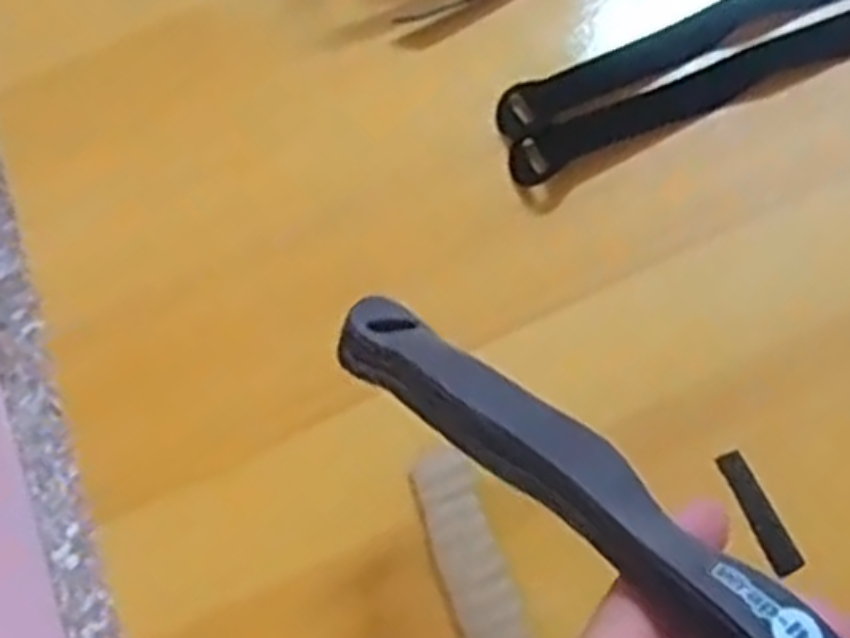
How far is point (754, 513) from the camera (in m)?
0.369
